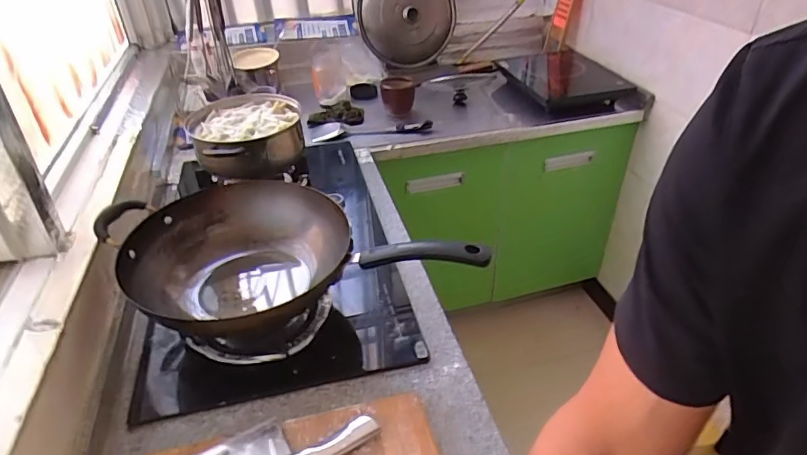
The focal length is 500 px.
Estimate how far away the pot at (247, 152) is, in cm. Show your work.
Edges: (186, 132), (304, 133)
True size ≈ 24.9 cm
Size in the image = sqrt((304 - 186)^2 + (133 - 132)^2) = 118 px
Depth = focal length * true size / size in the image = 500 * 24.9 / 118 = 105.5 cm
